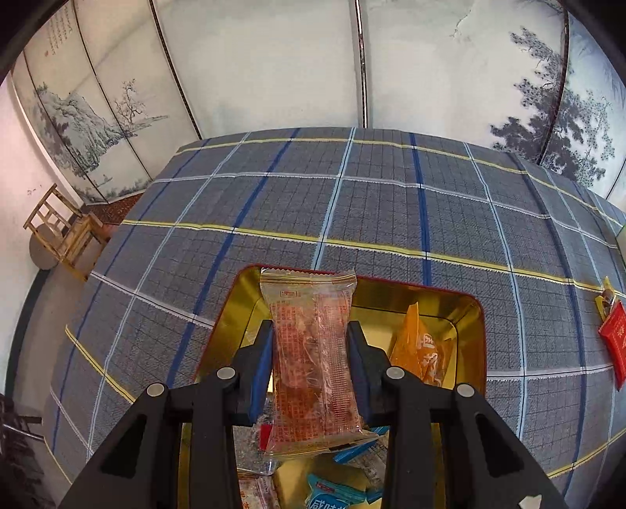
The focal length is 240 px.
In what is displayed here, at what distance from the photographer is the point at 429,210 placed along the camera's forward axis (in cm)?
24.8

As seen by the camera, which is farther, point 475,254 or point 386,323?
point 475,254

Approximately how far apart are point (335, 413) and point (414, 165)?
32.1 centimetres

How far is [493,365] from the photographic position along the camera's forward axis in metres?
0.15

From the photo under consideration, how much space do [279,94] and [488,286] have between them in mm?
585

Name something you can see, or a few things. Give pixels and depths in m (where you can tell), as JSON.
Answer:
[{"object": "small wooden chair", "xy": [63, 231]}, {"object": "red packet", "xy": [616, 336]}, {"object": "painted screen", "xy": [273, 66], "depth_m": 0.415}, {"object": "blue packet", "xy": [333, 493]}, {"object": "orange packet", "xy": [421, 348], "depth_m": 0.135}]

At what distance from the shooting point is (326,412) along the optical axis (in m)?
0.10

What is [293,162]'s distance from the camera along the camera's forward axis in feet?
1.10

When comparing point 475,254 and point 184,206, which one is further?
point 184,206

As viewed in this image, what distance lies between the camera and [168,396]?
0.194 feet

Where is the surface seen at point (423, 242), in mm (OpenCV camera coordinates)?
(113, -24, 225)

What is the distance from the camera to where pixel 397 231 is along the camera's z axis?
0.24 meters

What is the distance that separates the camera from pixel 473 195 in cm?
25.5

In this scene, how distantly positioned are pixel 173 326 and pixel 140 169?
1.09 meters

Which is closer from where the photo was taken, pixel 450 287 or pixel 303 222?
pixel 450 287

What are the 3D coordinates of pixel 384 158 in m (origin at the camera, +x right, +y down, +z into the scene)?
(0.105, -0.156, 0.315)

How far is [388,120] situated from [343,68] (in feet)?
0.54

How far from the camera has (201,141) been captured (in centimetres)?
45.9
